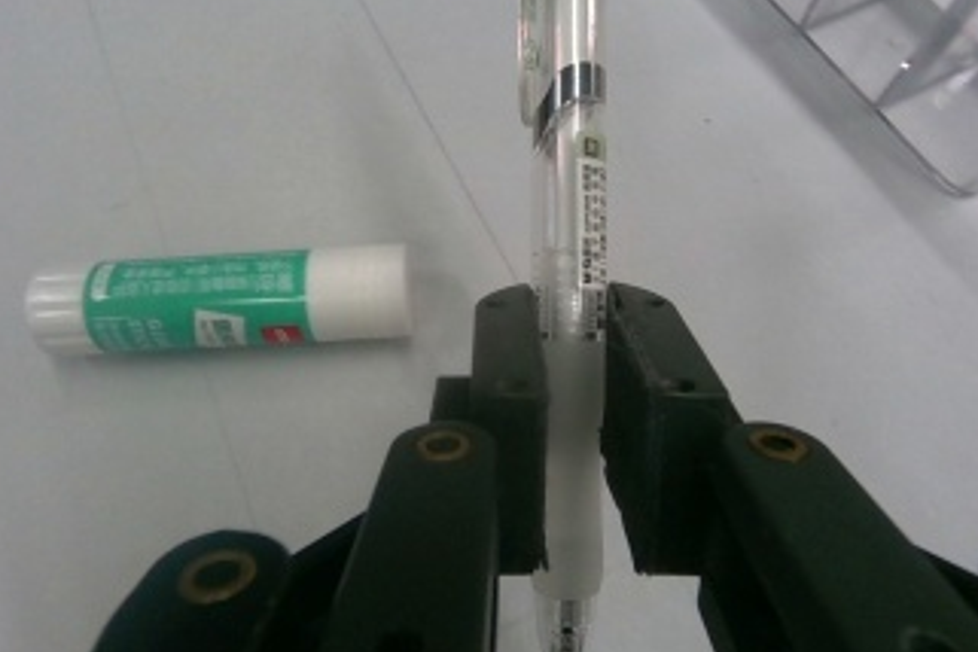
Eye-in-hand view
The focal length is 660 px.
Tell me the actual length of the glue stick. In inches, please.
about 3.8 inches
gripper aperture needed for the glue stick? In inches, please.
about 0.9 inches
Planning a pinch grasp on the white cap at (357, 278): how wide is it? In inches, please.
about 1.0 inches
Would you say the glue stick or the pen is farther from the camera?
the glue stick
